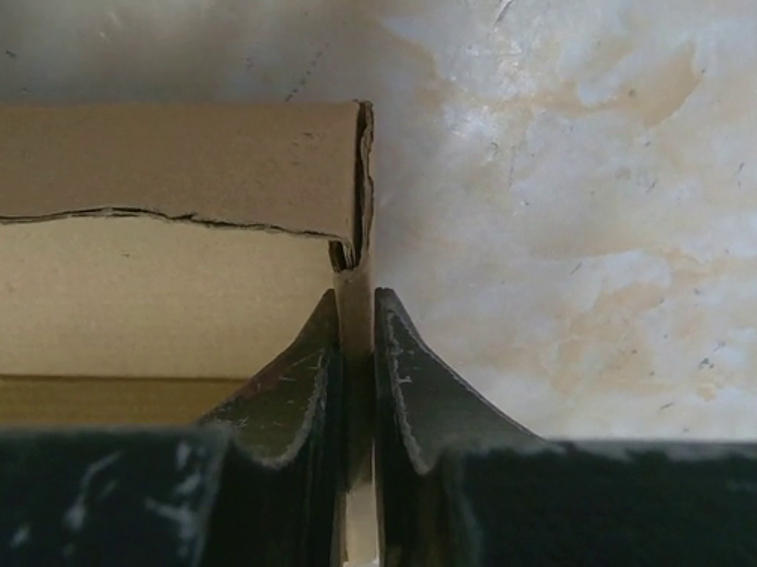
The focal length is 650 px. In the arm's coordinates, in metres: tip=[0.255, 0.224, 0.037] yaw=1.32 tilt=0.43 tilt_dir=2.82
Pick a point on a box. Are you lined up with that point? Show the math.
Box: at (26, 265)
Going straight down, the gripper lands at: (361, 251)
Gap right in the image ~ -0.081 m
Gap up in the image ~ 0.004 m
Image right, in the arm's axes = (cos(yaw), sin(yaw)) = (cos(1.32), sin(1.32)) = (0.248, 0.969)
Image up, in the arm's axes = (-sin(yaw), cos(yaw)) = (-0.969, 0.248)
Move = gap right * image right + gap up * image up = -0.081 * (0.248, 0.969) + 0.004 * (-0.969, 0.248) = (-0.024, -0.077) m
Target = tip + move = (0.255, 0.224) + (-0.024, -0.077) = (0.231, 0.147) m
Length of the move = sqrt((-0.024)**2 + (-0.077)**2) = 0.081 m
Lined up (within 0.02 m)? 0.081 >= 0.02, so no
